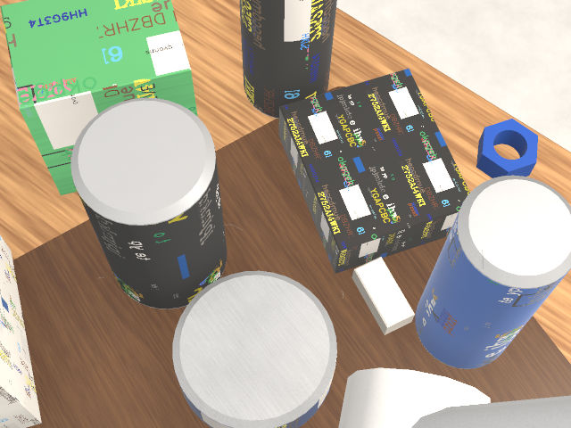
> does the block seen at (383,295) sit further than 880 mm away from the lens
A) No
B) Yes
A
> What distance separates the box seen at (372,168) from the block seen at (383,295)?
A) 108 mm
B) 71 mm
B
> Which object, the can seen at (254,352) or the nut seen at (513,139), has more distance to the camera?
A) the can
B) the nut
B
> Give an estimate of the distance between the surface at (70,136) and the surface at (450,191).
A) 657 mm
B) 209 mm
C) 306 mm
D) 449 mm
B
